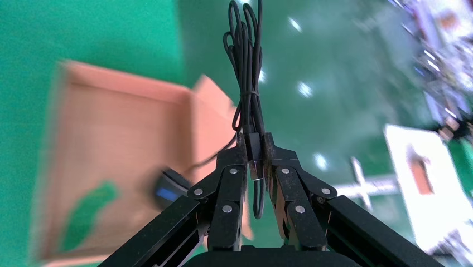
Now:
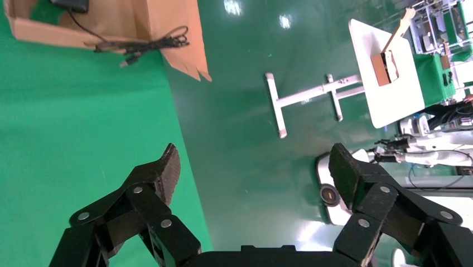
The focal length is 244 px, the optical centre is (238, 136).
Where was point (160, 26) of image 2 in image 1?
hidden
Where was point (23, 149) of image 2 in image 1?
out of view
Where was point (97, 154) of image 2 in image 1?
out of view
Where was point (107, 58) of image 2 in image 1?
hidden
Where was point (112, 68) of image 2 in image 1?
hidden
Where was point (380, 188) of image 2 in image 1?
on the gripper
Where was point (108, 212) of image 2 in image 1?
on the gripper
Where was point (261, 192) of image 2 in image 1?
out of view
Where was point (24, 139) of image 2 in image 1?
out of view
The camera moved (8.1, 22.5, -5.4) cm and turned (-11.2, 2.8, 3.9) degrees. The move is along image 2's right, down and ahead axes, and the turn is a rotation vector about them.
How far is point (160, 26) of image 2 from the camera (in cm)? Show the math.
Same point in image 1: hidden, so can't triangulate
Depth by eye: about 46.1 cm
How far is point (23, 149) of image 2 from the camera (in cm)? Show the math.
Same point in image 1: out of view, so can't triangulate
Depth by eye: about 32.8 cm
